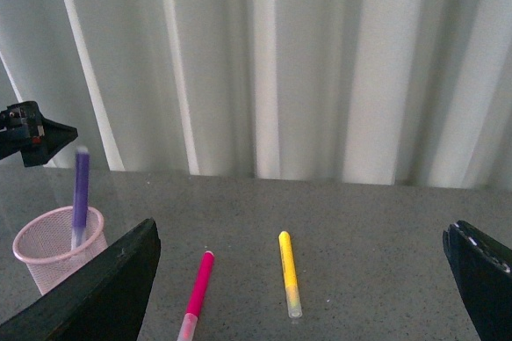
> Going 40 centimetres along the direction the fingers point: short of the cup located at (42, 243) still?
no
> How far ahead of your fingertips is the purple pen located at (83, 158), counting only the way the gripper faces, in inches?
roughly 10.7 inches
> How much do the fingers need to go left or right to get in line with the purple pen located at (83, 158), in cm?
left 22.5 centimetres
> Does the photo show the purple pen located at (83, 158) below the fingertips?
no
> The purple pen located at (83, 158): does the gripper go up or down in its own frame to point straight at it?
down
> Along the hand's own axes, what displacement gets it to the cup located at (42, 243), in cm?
left 25.7 centimetres, then down 20.9 centimetres, then forward 20.3 centimetres
